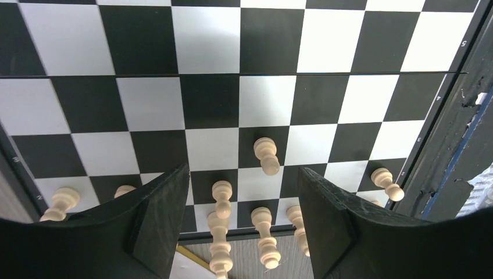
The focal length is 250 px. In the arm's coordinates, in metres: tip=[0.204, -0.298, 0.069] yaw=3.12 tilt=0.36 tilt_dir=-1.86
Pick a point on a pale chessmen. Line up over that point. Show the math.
Pale chessmen: at (264, 145)
Where the gripper would land: (237, 143)
Error right in the image: about 0.018 m
Error up in the image: about 0.000 m
Image right, in the arm's axes = (cos(yaw), sin(yaw)) = (cos(3.12), sin(3.12)) = (-1.000, 0.022)
Image up, in the arm's axes = (-sin(yaw), cos(yaw)) = (-0.022, -1.000)
Move = error right * image right + error up * image up = 0.018 * (-1.000, 0.022) + 0.000 * (-0.022, -1.000) = (-0.018, 0.000) m
Target = tip + move = (0.204, -0.298) + (-0.018, 0.000) = (0.186, -0.298) m
Distance to move = sqrt((-0.018)^2 + 0.000^2) = 0.018 m
Lined up to begin with (within 0.02 m)? 0.018 < 0.02, so yes
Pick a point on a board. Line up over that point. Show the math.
Board: at (149, 84)
Where the gripper would land: (237, 143)
Error right in the image: about -0.052 m
Error up in the image: about 0.044 m
Image right, in the arm's axes = (cos(yaw), sin(yaw)) = (cos(3.12), sin(3.12)) = (-1.000, 0.022)
Image up, in the arm's axes = (-sin(yaw), cos(yaw)) = (-0.022, -1.000)
Move = error right * image right + error up * image up = -0.052 * (-1.000, 0.022) + 0.044 * (-0.022, -1.000) = (0.051, -0.045) m
Target = tip + move = (0.204, -0.298) + (0.051, -0.045) = (0.255, -0.343) m
Distance to move = sqrt(0.051^2 + (-0.045)^2) = 0.068 m
Lined up to begin with (within 0.02 m)? 0.068 >= 0.02, so no
